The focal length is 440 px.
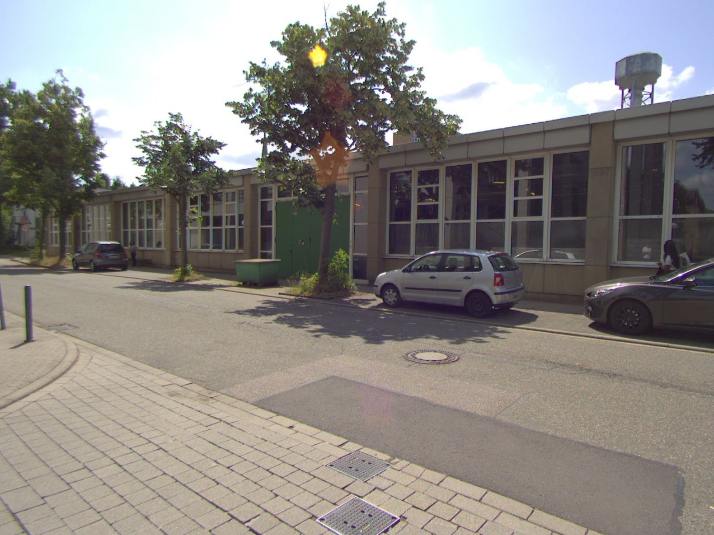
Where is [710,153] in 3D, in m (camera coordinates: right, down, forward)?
(8.36, -2.59, 10.30)

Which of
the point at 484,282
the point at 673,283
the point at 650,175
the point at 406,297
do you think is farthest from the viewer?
the point at 650,175

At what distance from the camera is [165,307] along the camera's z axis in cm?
1065

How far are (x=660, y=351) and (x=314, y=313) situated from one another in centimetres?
664

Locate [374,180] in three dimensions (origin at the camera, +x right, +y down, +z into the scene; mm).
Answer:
(644, -3069, 16355)

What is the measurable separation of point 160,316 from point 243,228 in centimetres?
1260

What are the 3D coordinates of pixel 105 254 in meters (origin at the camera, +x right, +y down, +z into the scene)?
(-13.56, -0.68, 24.43)

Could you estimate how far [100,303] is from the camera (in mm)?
11059

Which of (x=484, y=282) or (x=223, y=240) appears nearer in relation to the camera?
(x=484, y=282)

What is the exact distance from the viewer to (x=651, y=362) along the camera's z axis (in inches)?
236

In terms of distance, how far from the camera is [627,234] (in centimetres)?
1234

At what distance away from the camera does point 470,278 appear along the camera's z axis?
995cm

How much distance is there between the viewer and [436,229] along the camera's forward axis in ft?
49.9

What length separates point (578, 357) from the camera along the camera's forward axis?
6.26 metres

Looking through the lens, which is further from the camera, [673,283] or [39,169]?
[39,169]

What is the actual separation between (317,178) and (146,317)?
7.26 metres

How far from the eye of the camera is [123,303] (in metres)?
10.9

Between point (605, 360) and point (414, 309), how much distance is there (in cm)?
514

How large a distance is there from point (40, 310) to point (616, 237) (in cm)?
1573

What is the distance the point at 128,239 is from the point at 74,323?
2219 centimetres

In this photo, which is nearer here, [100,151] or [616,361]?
[616,361]

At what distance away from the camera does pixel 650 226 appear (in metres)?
11.2

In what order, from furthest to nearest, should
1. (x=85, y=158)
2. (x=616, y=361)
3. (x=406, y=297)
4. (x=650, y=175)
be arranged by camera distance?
(x=85, y=158), (x=650, y=175), (x=406, y=297), (x=616, y=361)
